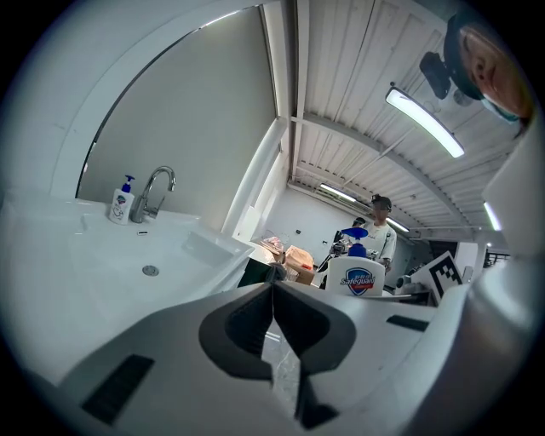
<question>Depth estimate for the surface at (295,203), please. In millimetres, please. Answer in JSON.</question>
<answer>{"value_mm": 4343}</answer>
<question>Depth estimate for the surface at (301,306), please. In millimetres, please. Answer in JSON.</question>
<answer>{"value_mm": 76}</answer>
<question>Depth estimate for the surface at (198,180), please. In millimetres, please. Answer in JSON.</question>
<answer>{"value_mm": 934}</answer>
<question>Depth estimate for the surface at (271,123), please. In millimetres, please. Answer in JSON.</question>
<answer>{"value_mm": 1741}</answer>
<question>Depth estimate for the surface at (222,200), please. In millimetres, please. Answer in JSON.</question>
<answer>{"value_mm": 1472}</answer>
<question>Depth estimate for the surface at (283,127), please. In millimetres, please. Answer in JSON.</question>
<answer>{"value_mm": 1762}</answer>
